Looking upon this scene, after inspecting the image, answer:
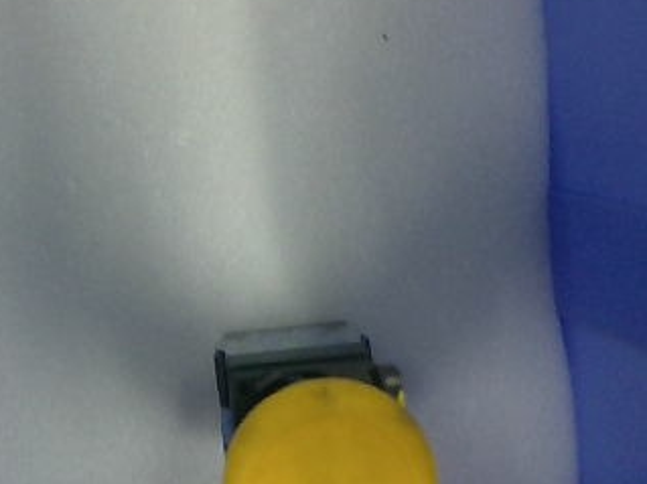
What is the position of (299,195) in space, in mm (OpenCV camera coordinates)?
(-6, -12, 240)

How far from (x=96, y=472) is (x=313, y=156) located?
9.9 cm

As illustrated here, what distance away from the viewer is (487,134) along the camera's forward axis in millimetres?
243

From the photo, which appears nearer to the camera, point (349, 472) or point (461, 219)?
point (349, 472)

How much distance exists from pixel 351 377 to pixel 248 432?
39 mm

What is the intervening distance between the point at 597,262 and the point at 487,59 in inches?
2.24

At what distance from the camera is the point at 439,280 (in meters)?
0.246

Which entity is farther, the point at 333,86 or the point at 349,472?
the point at 333,86

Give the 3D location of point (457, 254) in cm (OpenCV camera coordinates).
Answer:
(3.4, 0.3, 24.6)

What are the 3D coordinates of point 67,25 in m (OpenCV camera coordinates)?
(-0.064, -0.054, 0.227)

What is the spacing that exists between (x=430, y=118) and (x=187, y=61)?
0.063m

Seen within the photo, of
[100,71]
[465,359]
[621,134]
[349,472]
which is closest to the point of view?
[349,472]

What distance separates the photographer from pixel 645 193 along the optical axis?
20.2 centimetres

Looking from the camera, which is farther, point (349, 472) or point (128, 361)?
point (128, 361)

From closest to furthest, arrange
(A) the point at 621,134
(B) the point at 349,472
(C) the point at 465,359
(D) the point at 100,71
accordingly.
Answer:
1. (B) the point at 349,472
2. (A) the point at 621,134
3. (D) the point at 100,71
4. (C) the point at 465,359

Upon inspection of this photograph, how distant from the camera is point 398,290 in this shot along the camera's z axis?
0.246 meters

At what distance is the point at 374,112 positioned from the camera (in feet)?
0.784

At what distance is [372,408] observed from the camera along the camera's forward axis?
0.557 feet

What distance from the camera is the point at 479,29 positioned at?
0.785 ft

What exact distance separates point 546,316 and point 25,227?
0.136 m

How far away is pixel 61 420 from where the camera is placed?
239 mm

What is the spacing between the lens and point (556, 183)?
244 millimetres

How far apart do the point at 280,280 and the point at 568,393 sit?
80 millimetres
